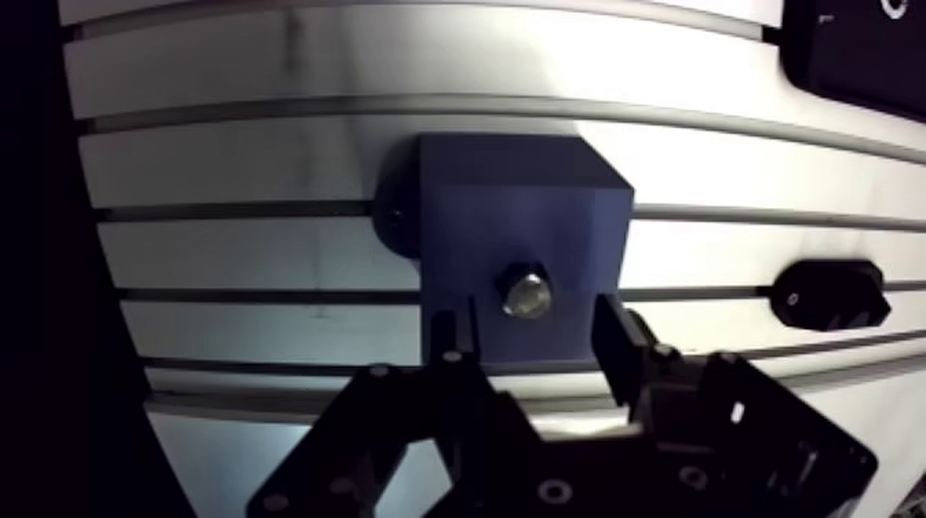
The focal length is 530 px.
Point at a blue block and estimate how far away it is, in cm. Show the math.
Position in the image: (517, 193)
Edge pixels: (420, 249), (623, 249)
Size in the image = 623 - 420 = 203 px
Real size: about 7.1 cm
Depth = focal length * real size / size in the image = 530 * 7.1 / 203 = 18.5 cm
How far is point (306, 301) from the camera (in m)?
0.275
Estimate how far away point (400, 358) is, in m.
0.292
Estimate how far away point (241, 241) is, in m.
0.255
